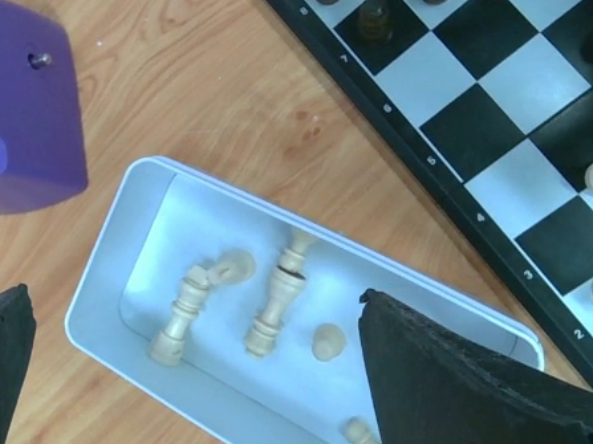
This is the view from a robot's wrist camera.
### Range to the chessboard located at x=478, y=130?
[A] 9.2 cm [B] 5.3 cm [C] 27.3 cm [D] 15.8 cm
C

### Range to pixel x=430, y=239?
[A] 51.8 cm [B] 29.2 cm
B

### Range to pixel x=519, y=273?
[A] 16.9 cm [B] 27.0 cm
B

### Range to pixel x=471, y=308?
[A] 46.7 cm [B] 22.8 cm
B

